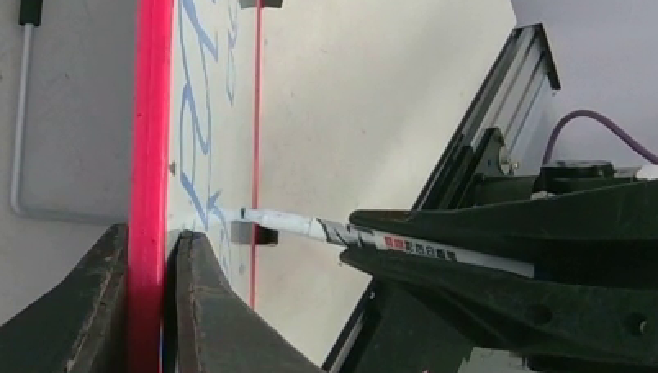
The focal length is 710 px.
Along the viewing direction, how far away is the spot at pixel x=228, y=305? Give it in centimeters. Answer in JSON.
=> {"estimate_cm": 9.9}
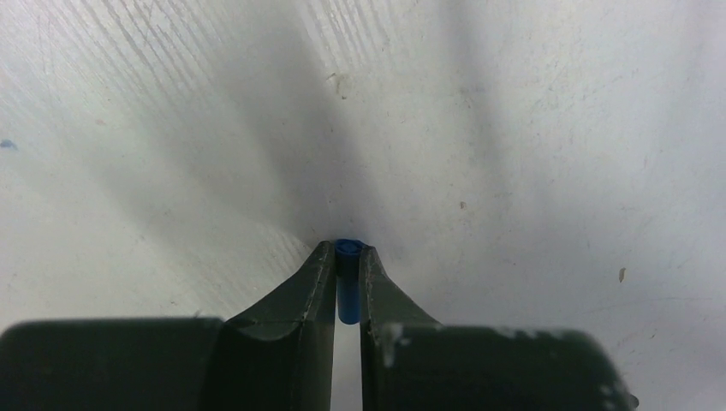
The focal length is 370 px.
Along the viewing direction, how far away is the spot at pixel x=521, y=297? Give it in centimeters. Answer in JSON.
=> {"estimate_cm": 19.7}
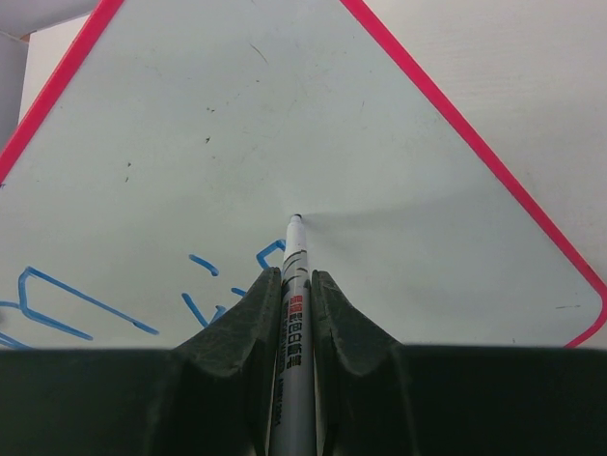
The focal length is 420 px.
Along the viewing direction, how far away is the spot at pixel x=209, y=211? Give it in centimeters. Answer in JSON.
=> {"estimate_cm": 18.5}
